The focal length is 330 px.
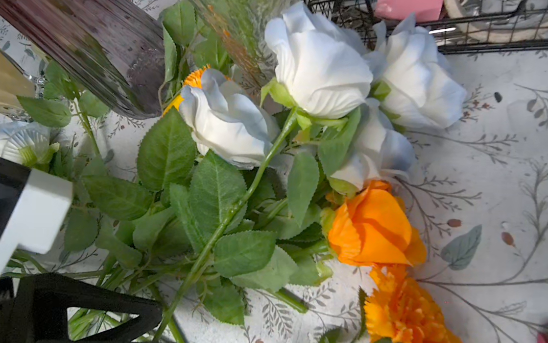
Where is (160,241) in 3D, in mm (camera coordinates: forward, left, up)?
(283, 97, -55)

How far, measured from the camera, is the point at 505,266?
21.2cm

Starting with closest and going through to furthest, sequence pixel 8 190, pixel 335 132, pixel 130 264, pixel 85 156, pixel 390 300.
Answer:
pixel 8 190 < pixel 390 300 < pixel 335 132 < pixel 130 264 < pixel 85 156

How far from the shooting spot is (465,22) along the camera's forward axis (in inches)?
9.09

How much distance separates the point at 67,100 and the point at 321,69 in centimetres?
36.4

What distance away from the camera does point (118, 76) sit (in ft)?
1.034

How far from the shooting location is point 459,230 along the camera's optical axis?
0.227 meters

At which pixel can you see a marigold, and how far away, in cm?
[412, 328], 17.8 cm

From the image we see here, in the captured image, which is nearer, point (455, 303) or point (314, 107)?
point (314, 107)

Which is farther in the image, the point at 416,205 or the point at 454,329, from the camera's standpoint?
the point at 416,205

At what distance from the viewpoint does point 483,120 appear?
24.1 cm

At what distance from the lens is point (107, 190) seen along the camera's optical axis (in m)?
0.231

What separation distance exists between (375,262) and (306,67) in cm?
11.4

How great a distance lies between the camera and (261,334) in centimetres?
25.9

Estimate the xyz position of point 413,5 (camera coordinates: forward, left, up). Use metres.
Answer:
(0.253, -0.107, 0.119)

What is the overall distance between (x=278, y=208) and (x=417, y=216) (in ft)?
0.332

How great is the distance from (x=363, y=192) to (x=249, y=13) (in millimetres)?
138

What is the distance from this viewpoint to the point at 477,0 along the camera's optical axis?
9.83 inches
